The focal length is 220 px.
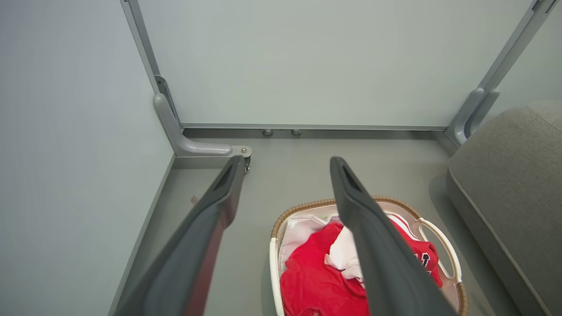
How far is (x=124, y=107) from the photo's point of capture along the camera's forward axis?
36.8 centimetres

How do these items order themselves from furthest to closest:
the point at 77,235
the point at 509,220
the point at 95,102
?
the point at 509,220, the point at 95,102, the point at 77,235

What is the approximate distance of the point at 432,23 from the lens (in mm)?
518

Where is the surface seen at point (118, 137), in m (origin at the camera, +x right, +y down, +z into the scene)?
(-0.276, -0.022, 0.353)

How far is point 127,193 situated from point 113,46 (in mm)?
251

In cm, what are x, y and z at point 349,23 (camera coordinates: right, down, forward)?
(16.2, -30.6, 50.7)

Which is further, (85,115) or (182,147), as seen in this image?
(182,147)

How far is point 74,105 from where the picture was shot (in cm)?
26.7

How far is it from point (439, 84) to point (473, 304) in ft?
1.886

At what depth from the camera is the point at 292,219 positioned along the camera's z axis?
1.323 ft

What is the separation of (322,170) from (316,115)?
0.175 m

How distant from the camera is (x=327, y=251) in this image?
427 mm

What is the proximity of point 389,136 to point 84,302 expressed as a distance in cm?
90.9

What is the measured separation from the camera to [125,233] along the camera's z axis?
1.214 ft

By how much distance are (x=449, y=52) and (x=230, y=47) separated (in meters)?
0.587

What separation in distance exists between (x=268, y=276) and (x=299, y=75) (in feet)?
1.642

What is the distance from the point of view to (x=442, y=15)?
505 millimetres

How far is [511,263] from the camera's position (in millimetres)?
387

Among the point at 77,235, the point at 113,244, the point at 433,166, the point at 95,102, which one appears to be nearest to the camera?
the point at 77,235

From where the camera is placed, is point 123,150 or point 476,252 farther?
point 476,252

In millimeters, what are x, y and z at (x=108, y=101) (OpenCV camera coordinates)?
(-273, -77, 327)

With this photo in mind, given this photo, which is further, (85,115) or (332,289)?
(332,289)

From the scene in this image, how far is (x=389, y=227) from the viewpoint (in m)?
0.069
